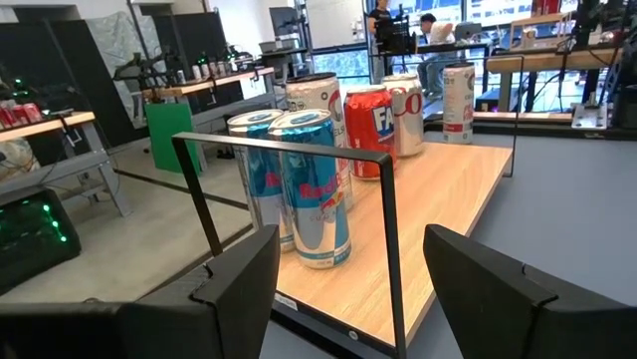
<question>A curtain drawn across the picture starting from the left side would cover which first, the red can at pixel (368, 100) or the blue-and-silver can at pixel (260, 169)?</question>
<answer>the blue-and-silver can</answer>
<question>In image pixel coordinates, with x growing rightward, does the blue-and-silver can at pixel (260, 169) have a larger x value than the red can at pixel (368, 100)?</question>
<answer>no</answer>
